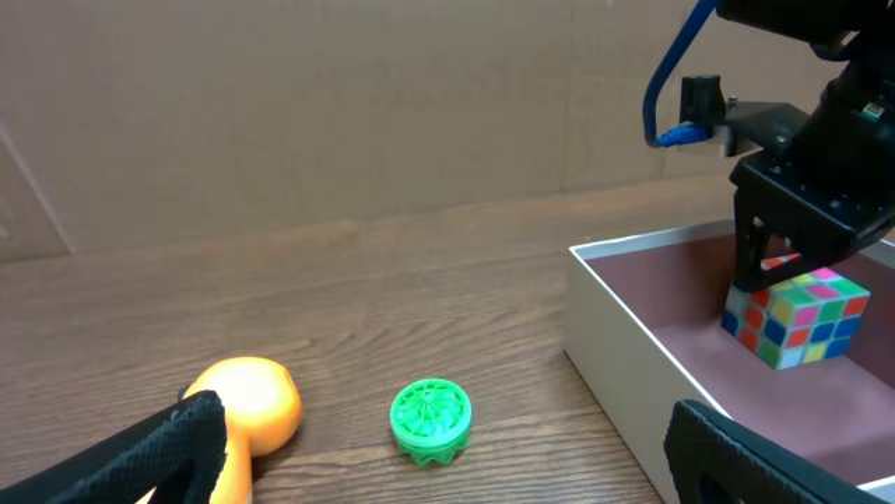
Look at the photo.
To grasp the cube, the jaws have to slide right.
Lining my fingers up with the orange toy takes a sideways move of 0.120m left.
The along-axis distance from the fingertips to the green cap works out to 0.143m.
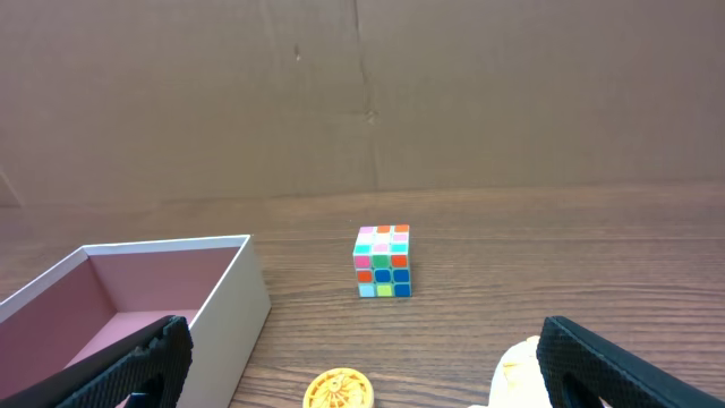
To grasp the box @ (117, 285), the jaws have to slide left.
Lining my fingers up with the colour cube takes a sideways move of 0.020m right.
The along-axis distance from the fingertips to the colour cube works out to 0.240m.
